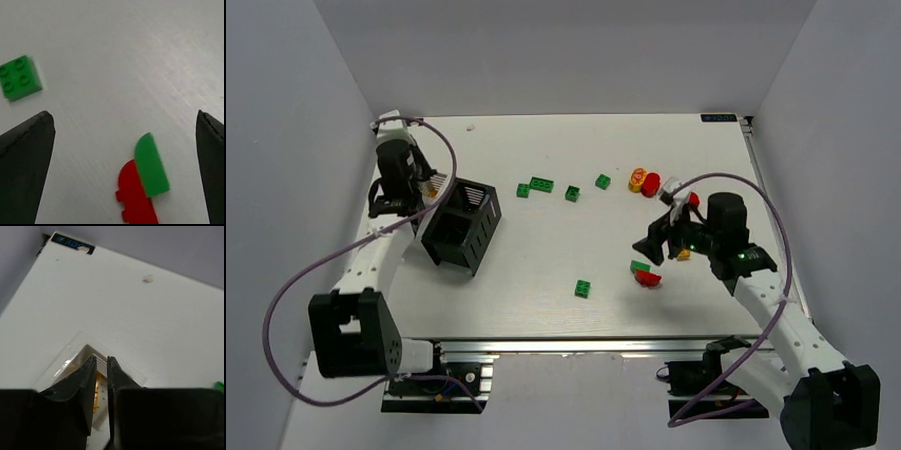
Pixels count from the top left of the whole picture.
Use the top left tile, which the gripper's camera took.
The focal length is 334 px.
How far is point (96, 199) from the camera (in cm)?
29.0
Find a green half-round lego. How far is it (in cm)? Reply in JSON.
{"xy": [153, 165], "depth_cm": 26.1}
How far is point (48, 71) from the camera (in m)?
0.324
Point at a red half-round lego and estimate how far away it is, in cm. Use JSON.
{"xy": [138, 204], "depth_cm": 25.6}
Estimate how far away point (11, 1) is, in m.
0.347
